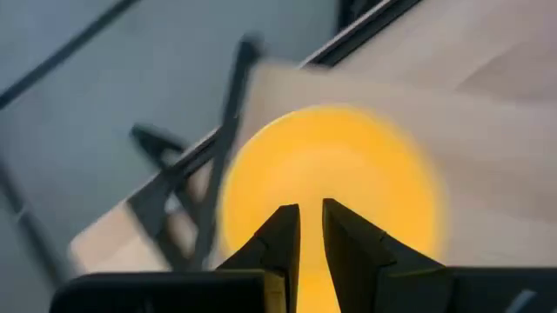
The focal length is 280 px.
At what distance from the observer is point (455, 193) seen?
19.8 cm

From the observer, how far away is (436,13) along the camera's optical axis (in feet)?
1.158

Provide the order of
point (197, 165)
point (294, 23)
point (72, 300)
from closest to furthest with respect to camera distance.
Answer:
point (72, 300) → point (197, 165) → point (294, 23)

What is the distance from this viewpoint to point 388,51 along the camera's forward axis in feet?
1.171

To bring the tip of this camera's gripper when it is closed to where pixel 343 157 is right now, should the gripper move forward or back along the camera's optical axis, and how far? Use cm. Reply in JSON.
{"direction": "forward", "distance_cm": 6.0}

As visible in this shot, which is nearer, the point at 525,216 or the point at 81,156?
the point at 525,216

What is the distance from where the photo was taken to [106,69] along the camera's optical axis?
4.431 feet

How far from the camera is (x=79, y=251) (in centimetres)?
35.1

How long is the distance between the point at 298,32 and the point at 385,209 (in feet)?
4.024

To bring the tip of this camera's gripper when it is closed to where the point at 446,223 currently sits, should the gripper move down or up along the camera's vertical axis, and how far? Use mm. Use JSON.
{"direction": "down", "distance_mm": 26}

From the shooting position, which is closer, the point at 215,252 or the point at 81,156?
the point at 215,252

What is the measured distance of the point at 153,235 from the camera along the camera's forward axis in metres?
0.318

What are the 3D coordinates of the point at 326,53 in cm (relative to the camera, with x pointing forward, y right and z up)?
(35.0, 5.7, 13.3)

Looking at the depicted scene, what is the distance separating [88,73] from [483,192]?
1.653 meters

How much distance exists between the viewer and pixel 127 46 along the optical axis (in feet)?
4.421

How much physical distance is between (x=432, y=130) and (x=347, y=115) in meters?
0.078

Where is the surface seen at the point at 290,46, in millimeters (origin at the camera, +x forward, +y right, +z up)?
(1234, 41, 497)

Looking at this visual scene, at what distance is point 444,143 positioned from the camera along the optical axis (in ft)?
0.662

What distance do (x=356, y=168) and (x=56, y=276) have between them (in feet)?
5.303

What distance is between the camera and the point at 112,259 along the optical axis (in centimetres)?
34.3

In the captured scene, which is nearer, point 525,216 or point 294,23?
point 525,216

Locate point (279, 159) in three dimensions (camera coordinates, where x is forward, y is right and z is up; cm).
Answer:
(17.0, -0.1, 0.0)

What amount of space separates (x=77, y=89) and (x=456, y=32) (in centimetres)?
159.4

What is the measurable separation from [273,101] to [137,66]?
136.1cm

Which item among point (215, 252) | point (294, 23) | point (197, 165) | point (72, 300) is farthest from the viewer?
point (294, 23)

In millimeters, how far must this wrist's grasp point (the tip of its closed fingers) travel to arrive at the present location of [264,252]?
46

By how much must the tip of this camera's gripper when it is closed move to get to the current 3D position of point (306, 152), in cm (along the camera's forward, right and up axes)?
(6.1, 0.6, 2.3)
